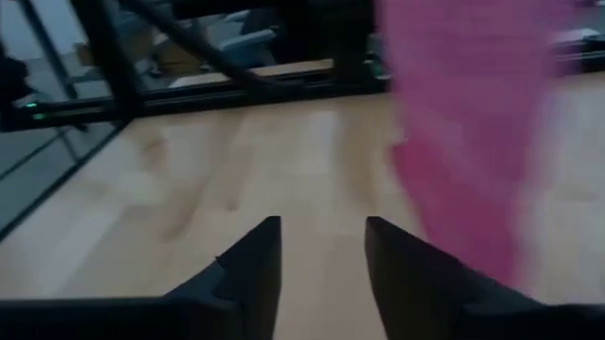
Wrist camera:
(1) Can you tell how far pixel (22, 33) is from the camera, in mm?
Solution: 3343 millimetres
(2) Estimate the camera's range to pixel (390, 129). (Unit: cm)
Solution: 42 centimetres
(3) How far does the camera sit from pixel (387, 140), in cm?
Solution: 41 centimetres
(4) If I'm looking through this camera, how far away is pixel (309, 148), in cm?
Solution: 42 centimetres
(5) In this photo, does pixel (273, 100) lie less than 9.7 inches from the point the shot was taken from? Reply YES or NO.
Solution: NO
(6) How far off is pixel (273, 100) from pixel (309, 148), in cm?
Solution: 16 centimetres
